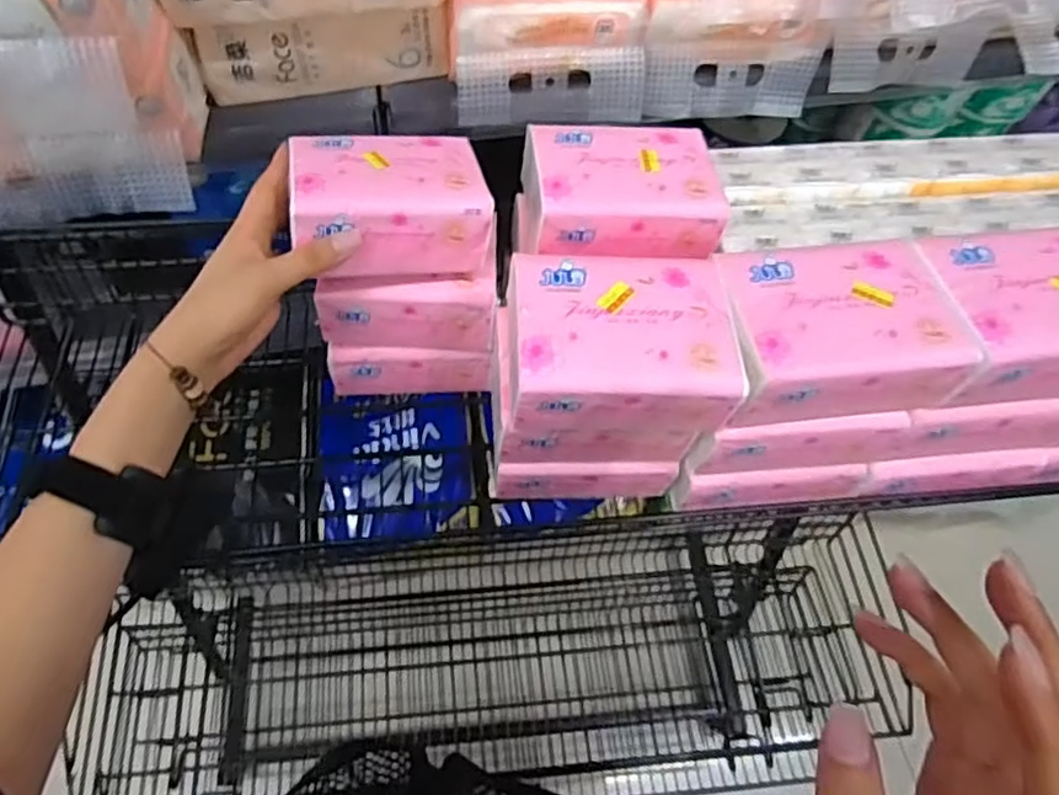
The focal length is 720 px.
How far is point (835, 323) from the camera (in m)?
0.384
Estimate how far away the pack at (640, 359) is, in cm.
40.9
